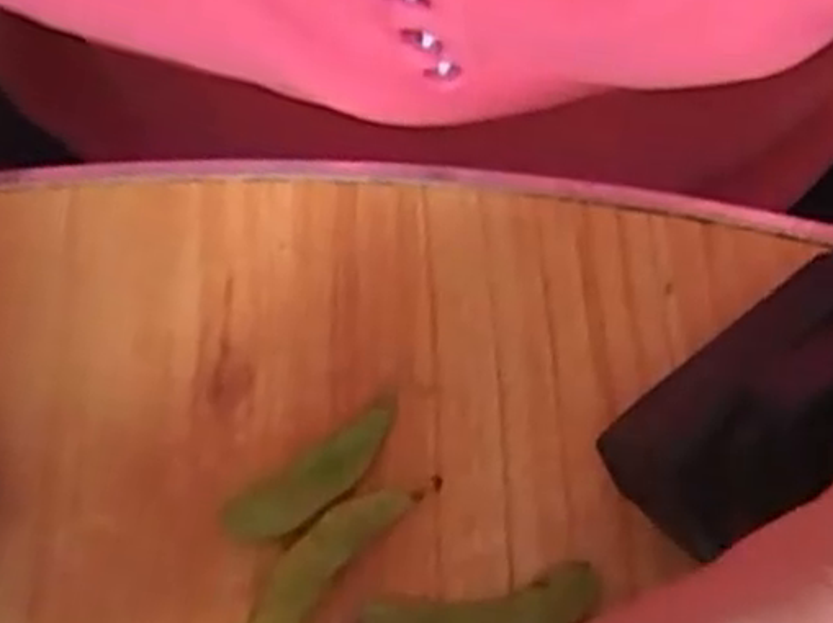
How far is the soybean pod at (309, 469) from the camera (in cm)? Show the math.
Edge pixels: (225, 526), (395, 411)
Actual span ≈ 4.7 cm
Apparent span = sqrt((395 - 225)^2 + (526 - 411)^2) = 205 px
Focal length ≈ 1120 px
Depth = focal length * actual span / apparent span = 1120 * 4.7 / 205 = 25.7 cm
